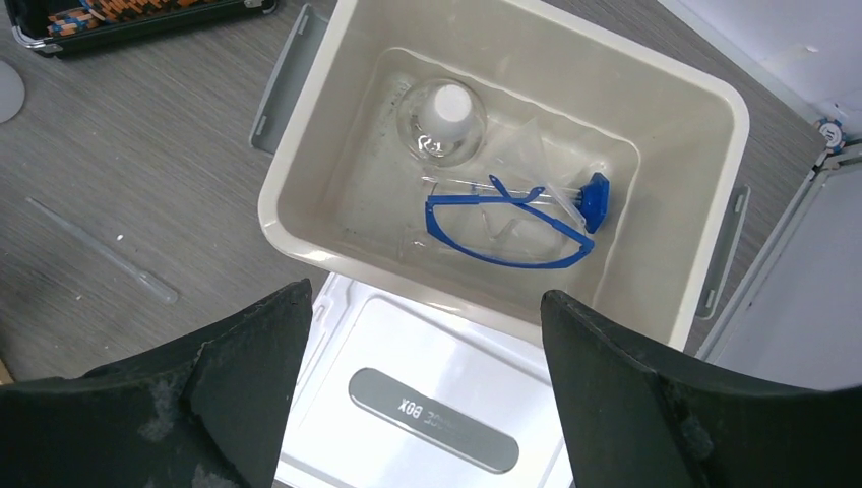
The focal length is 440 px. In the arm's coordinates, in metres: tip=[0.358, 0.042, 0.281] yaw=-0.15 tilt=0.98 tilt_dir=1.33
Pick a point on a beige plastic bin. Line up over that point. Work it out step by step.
Beige plastic bin: at (644, 121)
Going straight down, the gripper lands at: (402, 290)
Error right in the image ≈ 0.204 m
Error up in the image ≈ 0.139 m
Image right, in the arm's axes = (cos(yaw), sin(yaw)) = (cos(-0.15), sin(-0.15)) = (0.989, -0.149)
Image up, in the arm's axes = (-sin(yaw), cos(yaw)) = (0.149, 0.989)
Move = error right · image right + error up · image up = 0.204 · (0.989, -0.149) + 0.139 · (0.149, 0.989) = (0.222, 0.107) m
Goal = tip + move = (0.358, 0.042) + (0.222, 0.107) = (0.580, 0.149) m
Length of the move = √(0.222² + 0.107²) = 0.246 m
Lined up to begin with (within 0.02 m)? 0.246 ≥ 0.02, so no
